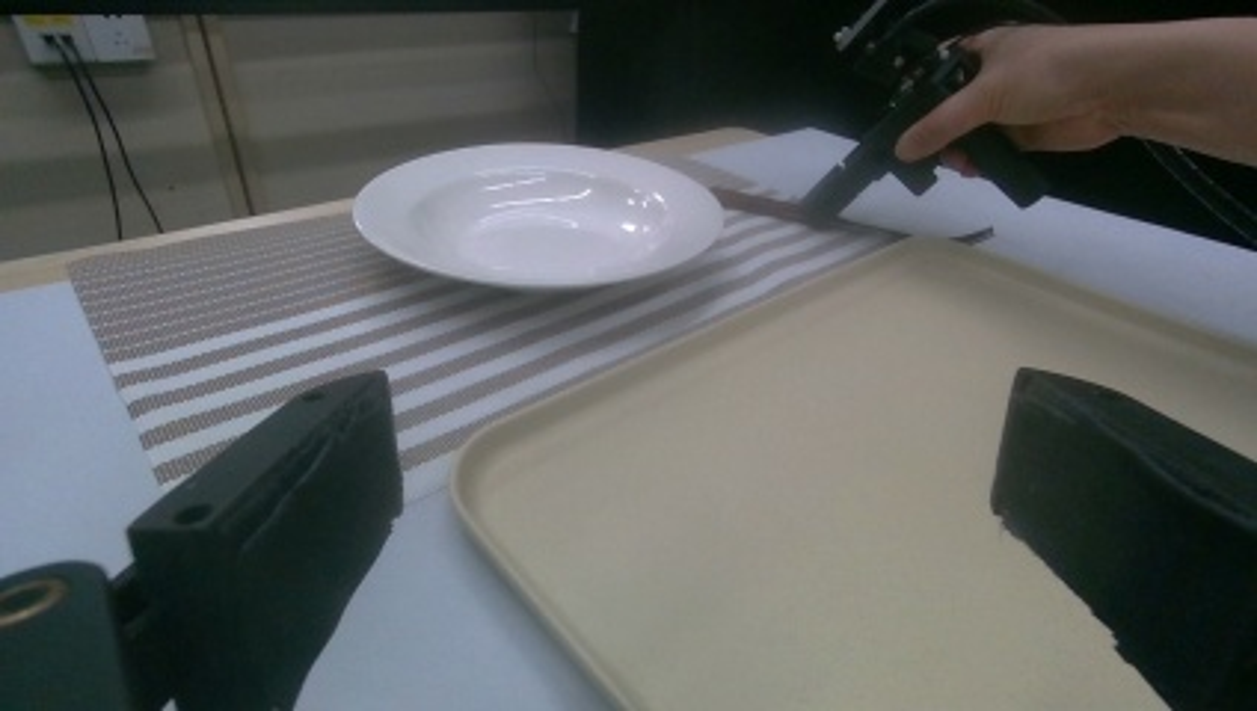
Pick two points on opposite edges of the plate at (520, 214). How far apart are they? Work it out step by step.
Real size ≈ 20.9 cm
Edge pixels: (354, 216), (721, 216)
Size in pixels = 721 − 354 = 367 px
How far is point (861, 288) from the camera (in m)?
0.38
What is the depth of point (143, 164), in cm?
123.0
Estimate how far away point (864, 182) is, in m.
0.43
